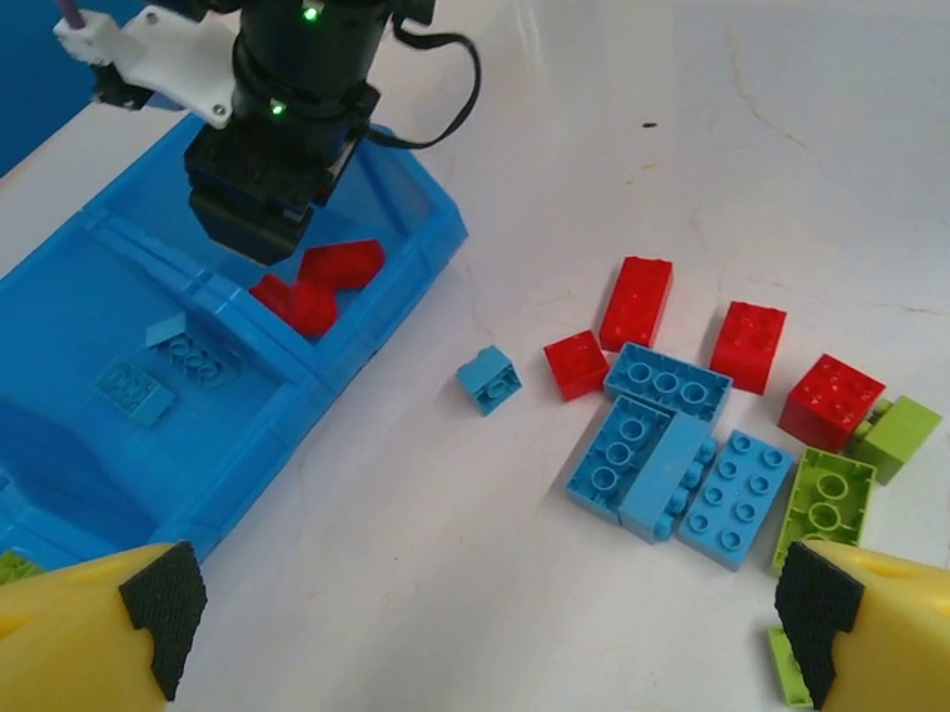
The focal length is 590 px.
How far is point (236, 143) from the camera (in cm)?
28.5
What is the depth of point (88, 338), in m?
0.46
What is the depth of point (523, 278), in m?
0.43
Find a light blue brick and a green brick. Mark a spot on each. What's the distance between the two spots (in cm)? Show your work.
Light blue brick: pixel (631, 430), depth ≈ 32.7 cm
Green brick: pixel (885, 441), depth ≈ 27.3 cm
Difference across the image ≈ 10.6 cm
Depth difference = 32.7 - 27.3 = 5.4 cm
Total distance = √(difference across the image² + depth difference²) = √(10.6² + 5.4²) = 11.9 cm
